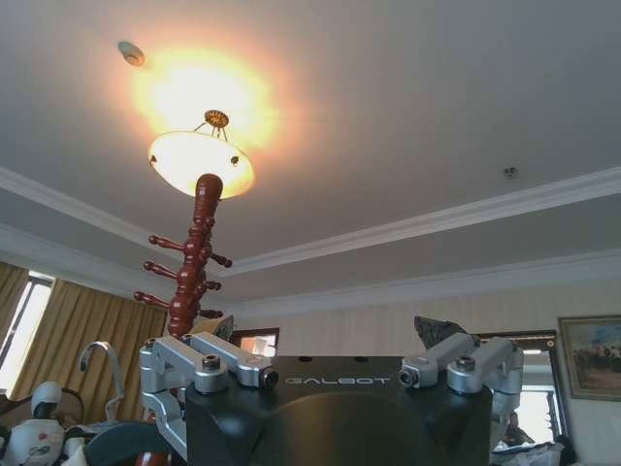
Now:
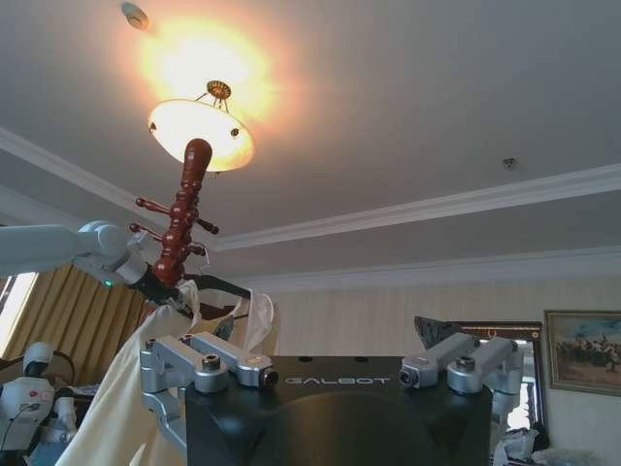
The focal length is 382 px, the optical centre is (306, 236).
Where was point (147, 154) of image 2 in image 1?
[148, 185]
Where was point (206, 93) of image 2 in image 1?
[204, 123]
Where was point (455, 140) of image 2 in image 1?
[454, 153]
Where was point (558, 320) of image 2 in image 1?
[573, 327]
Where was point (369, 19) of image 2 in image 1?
[361, 43]
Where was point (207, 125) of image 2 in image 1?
[207, 155]
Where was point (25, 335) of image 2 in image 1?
[33, 372]
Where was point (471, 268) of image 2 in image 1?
[478, 278]
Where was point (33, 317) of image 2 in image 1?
[40, 354]
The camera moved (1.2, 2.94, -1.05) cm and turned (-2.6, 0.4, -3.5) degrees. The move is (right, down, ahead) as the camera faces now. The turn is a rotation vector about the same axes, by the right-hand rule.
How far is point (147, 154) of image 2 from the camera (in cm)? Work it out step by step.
Same point in image 1: (148, 185)
Lens distortion: small
Corrected for the turn = (148, 185) rotated by (2.6, -0.4, 3.5) degrees = (148, 157)
Disparity in y = 157 − 154 = 3 px, too small to triangulate
Estimated depth ≈ 302.9 cm
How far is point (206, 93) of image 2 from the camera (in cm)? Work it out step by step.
Same point in image 1: (204, 123)
Lens distortion: small
Corrected for the turn = (204, 123) rotated by (2.6, -0.4, 3.5) degrees = (207, 97)
Disparity in y = 97 − 93 = 4 px, too small to triangulate
Estimated depth ≈ 223.8 cm
